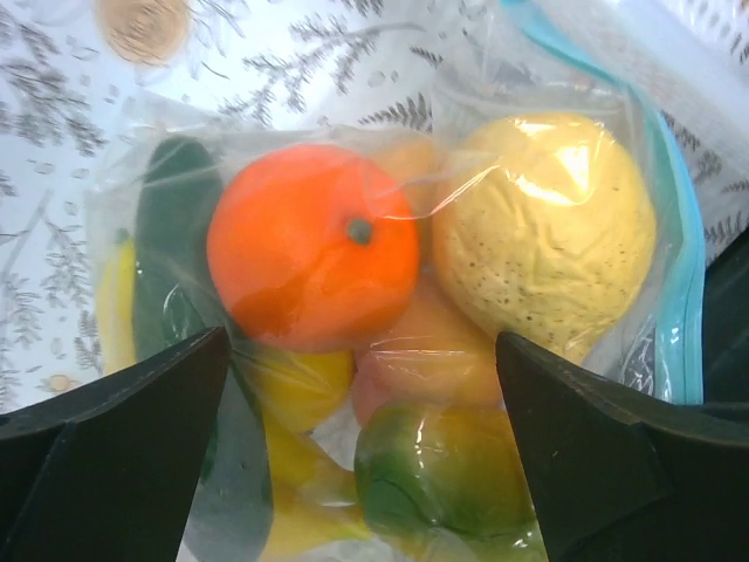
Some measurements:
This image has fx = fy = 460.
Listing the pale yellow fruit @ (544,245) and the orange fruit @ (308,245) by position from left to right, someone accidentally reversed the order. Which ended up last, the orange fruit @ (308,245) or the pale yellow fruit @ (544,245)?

the orange fruit

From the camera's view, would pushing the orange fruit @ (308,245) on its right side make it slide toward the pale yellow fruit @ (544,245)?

no

